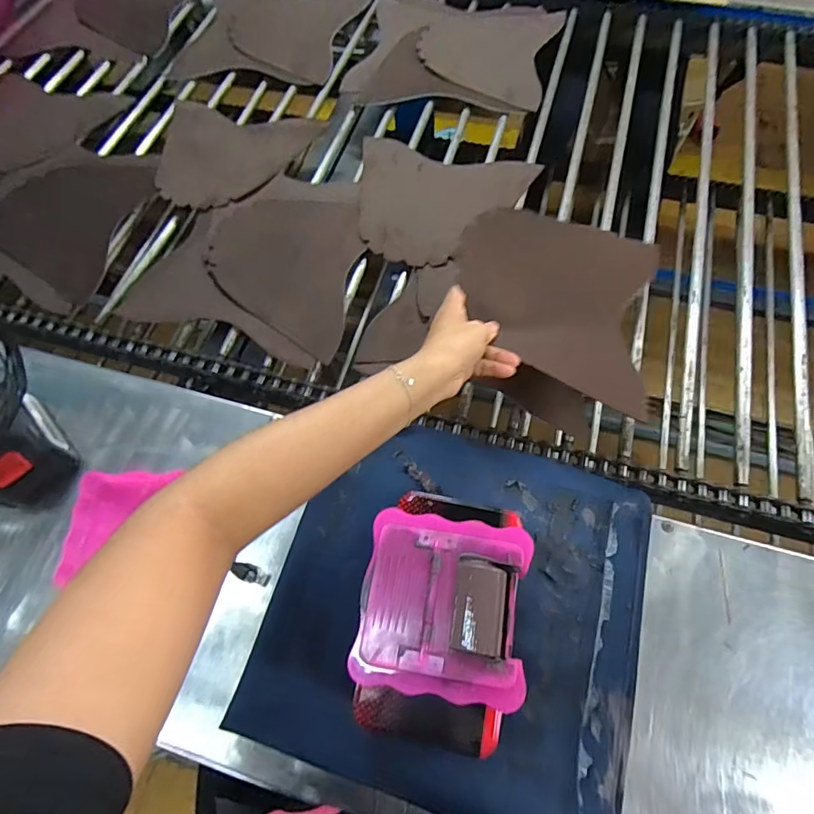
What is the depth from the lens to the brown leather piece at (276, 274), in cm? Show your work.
Edges: (317, 185), (317, 362)
True size across the view ≈ 22.4 cm
Apparent size = 362 - 185 = 177 px
Focal length ≈ 480 px
Distance = focal length * true size / apparent size = 480 * 22.4 / 177 = 60.7 cm
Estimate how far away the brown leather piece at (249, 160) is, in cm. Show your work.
Edges: (174, 108), (323, 131)
True size across the view ≈ 22.1 cm
Apparent size = sqrt((323 - 174)^2 + (131 - 108)^2) = 151 px
Distance = focal length * true size / apparent size = 480 * 22.1 / 151 = 70.3 cm
